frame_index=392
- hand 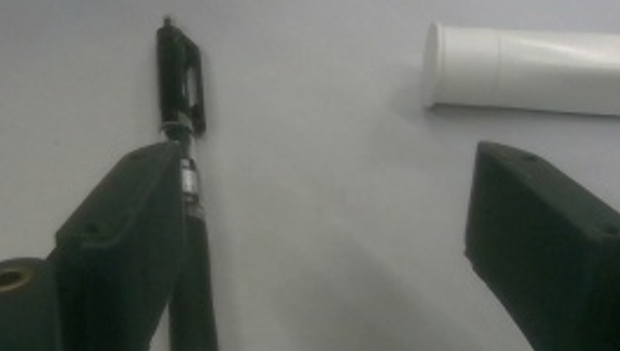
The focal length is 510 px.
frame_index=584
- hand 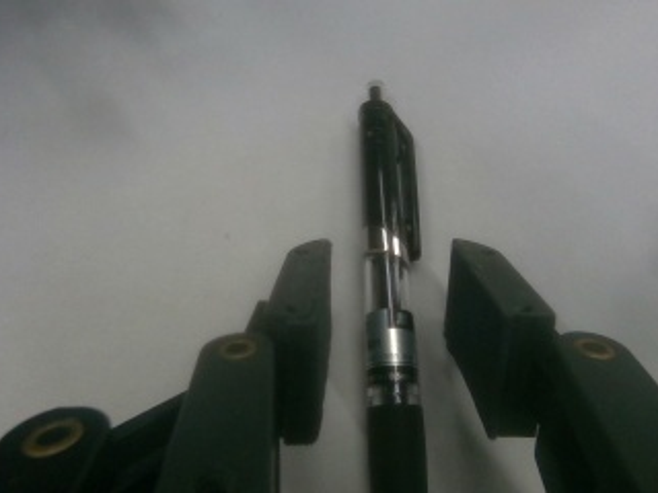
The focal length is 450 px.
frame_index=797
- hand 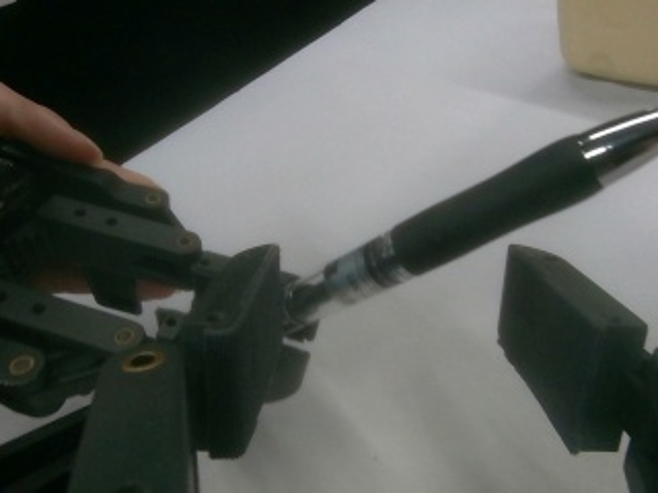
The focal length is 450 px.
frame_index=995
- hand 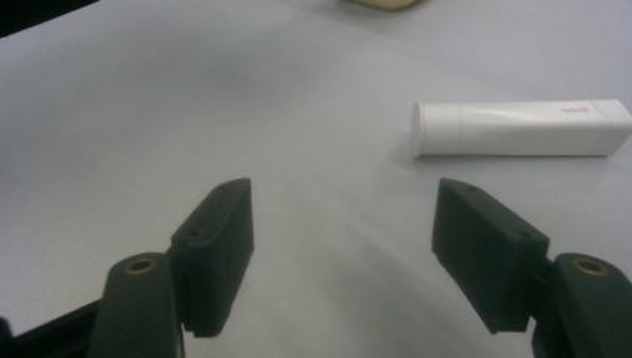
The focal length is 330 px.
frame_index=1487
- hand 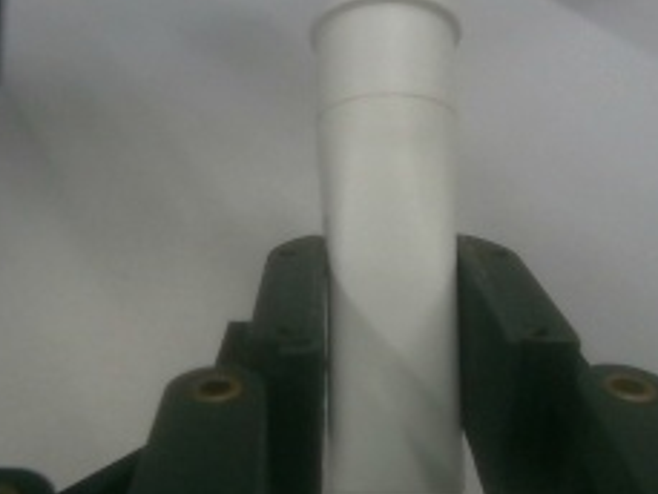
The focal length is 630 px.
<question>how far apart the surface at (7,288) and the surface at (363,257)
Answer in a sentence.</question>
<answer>I get 12.6 centimetres.</answer>
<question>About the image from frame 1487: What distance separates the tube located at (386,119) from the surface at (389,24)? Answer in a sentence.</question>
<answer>They're about 1.4 centimetres apart.</answer>
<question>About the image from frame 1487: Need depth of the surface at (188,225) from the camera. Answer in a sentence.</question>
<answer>The camera is 18.0 centimetres from the surface at (188,225).</answer>
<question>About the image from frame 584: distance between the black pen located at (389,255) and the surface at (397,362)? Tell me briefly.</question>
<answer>roughly 2.3 centimetres</answer>
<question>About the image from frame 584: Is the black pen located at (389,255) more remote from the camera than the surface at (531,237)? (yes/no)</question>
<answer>No</answer>
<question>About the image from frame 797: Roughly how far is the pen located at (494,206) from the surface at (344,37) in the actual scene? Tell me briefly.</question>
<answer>roughly 38.1 centimetres</answer>
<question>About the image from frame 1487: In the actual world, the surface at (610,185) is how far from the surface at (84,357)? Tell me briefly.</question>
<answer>~15.2 centimetres</answer>
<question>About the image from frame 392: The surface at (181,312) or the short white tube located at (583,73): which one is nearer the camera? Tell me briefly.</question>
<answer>Closer: the surface at (181,312)</answer>
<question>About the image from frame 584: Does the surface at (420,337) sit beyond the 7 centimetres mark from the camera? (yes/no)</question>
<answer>Yes</answer>
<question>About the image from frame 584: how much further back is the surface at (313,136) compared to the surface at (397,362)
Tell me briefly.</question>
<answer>About 5.8 centimetres.</answer>
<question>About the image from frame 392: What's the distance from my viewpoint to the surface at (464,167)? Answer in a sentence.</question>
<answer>It's roughly 15.7 centimetres from the lens.</answer>
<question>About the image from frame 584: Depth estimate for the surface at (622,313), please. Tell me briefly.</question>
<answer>10.8 centimetres.</answer>
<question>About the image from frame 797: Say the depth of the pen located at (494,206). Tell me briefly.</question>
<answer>7.9 centimetres, roughly.</answer>
